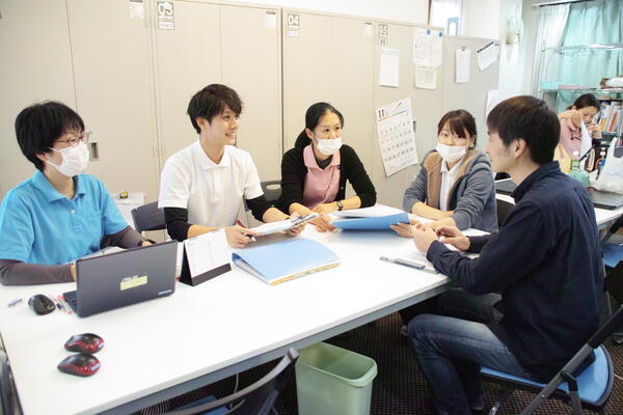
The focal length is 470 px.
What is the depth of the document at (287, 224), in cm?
195.0
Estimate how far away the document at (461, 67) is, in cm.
433.8
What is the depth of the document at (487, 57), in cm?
471.0
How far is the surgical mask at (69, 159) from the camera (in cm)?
152.0
